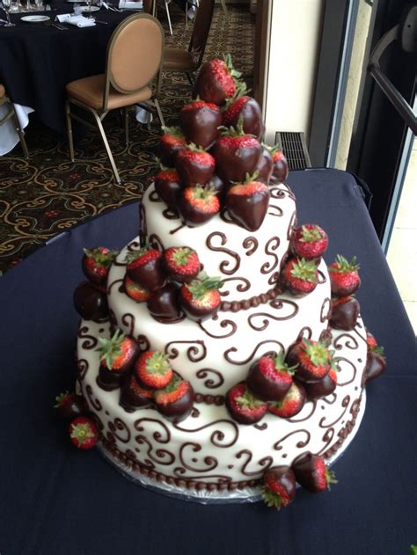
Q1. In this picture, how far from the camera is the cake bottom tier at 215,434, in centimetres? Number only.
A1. 82.6

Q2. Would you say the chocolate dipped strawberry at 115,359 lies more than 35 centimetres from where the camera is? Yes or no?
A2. yes

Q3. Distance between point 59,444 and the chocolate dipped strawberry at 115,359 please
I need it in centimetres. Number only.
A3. 14.0

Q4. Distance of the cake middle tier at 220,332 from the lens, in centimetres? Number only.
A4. 81.8

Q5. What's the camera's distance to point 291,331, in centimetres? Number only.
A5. 82.6

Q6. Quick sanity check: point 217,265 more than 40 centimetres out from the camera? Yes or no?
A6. yes

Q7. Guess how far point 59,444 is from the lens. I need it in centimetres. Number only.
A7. 88.8

